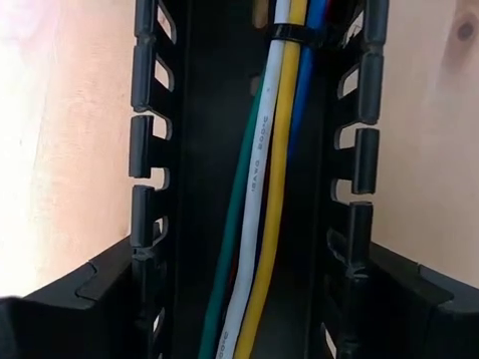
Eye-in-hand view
Is the slotted duct at column 154, row 150 less than 3 centimetres from the gripper's fingertips? Write 1 for yes and 0 for no.

0

